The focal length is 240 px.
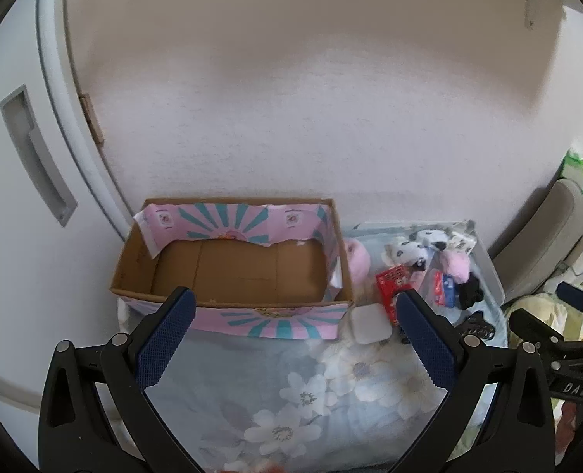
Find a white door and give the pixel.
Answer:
(29, 170)

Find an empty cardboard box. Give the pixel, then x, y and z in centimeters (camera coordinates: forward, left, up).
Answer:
(234,271), at (38.3, 9.4, -5.7)

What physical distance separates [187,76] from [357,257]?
36.8 cm

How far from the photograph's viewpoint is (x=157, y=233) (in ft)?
1.247

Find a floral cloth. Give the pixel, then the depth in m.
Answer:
(296,391), 0.263 m

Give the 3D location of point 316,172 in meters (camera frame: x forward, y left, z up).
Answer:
(0.353, -0.038, 0.098)

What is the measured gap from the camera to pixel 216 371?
10.95 inches

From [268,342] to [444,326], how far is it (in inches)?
10.96

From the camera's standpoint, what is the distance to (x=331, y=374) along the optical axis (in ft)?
0.912

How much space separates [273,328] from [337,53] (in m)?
0.372

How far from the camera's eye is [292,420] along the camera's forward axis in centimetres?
23.6

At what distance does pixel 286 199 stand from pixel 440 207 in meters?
0.322

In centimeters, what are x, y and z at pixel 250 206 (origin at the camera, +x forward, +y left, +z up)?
(36.2, 6.2, 4.7)

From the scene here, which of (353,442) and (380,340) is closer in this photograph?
(353,442)

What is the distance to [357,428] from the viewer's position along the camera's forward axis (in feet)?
0.739

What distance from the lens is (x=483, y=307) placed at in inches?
12.85

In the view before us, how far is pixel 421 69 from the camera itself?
0.228 meters

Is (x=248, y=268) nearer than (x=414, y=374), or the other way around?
(x=414, y=374)

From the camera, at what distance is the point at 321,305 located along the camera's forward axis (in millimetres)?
261
